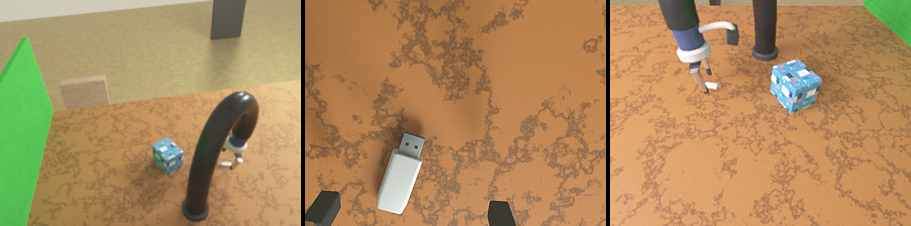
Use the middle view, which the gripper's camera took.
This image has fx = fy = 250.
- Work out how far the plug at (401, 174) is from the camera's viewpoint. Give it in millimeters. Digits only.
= 139
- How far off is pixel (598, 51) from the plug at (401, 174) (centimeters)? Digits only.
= 13.2
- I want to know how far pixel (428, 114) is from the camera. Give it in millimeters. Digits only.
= 144
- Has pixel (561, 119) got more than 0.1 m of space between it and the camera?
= yes
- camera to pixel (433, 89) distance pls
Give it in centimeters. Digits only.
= 14.1
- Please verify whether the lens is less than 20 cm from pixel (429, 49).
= yes
